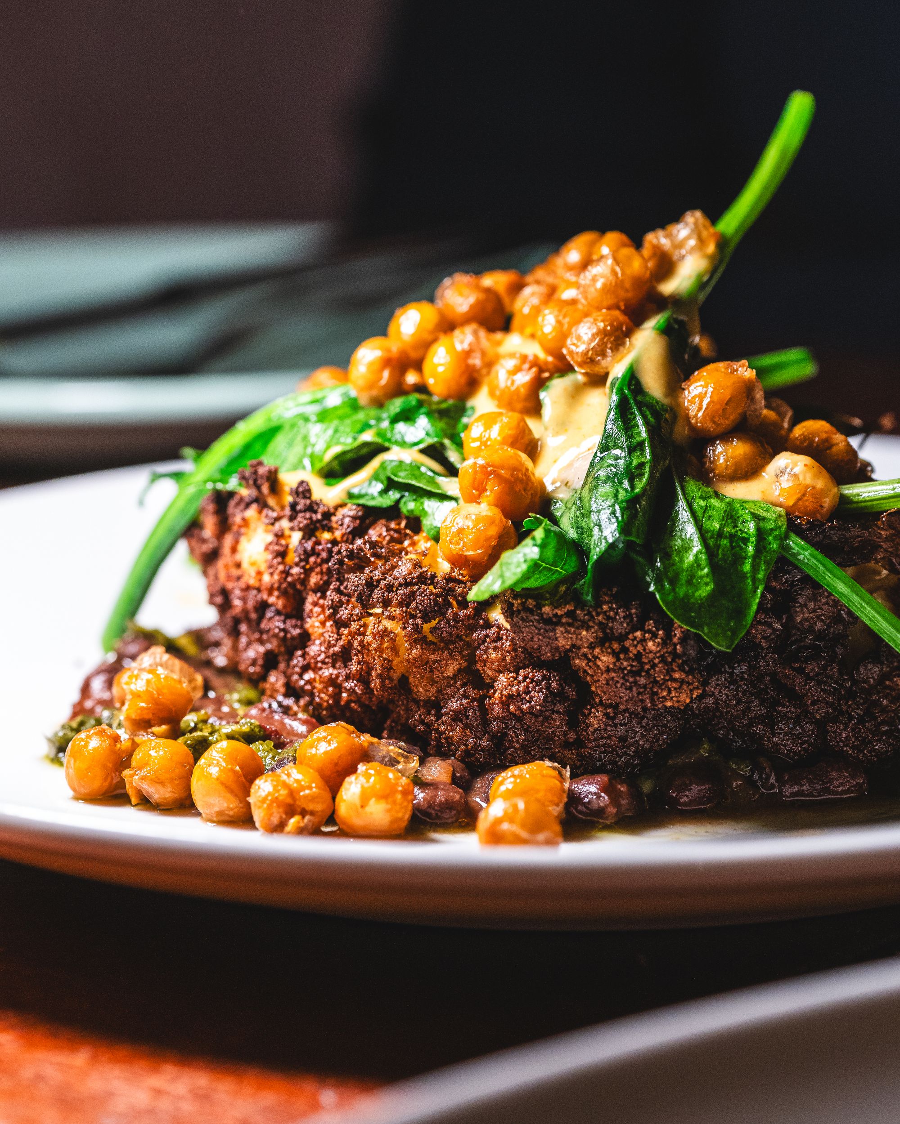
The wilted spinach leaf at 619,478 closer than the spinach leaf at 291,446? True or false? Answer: true
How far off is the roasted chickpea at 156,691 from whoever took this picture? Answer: 24.7 centimeters
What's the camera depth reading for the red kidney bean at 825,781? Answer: 22.8 centimeters
